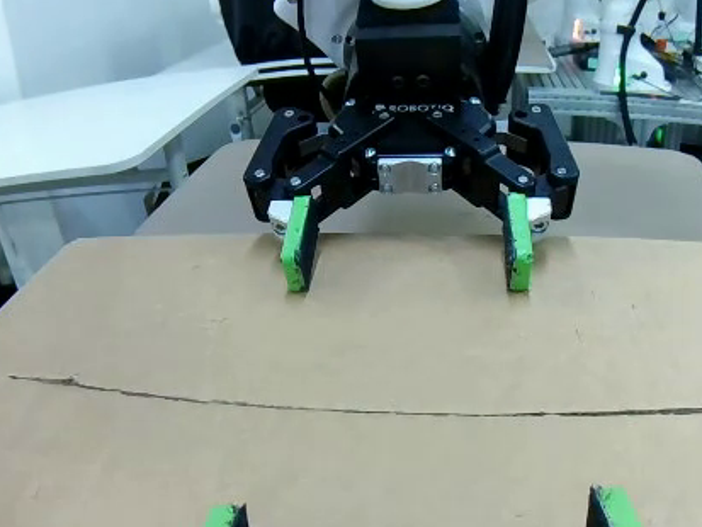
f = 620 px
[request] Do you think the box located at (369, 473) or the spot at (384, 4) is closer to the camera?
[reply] the box located at (369, 473)
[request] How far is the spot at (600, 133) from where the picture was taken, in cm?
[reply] 173.1 cm
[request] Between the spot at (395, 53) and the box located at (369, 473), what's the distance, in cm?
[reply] 19.8 cm
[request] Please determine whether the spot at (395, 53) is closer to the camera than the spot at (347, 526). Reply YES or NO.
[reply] NO
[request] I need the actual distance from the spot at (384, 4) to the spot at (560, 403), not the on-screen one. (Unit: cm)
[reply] 19.8 cm
